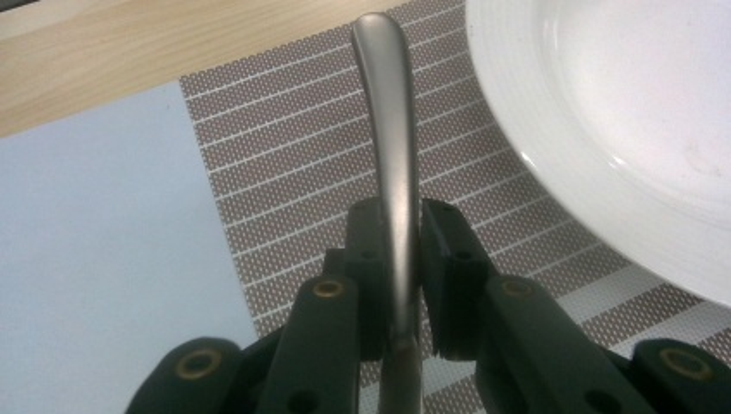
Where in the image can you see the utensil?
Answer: <392, 130>
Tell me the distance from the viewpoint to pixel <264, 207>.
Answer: About 15.3 cm.
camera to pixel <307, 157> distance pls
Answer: About 15.9 cm.
